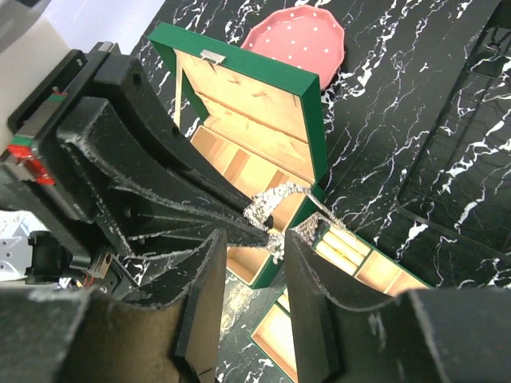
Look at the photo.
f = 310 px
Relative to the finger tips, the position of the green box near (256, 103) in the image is higher.
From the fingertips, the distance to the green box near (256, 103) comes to 28 cm.
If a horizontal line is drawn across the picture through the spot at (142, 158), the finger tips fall below it.
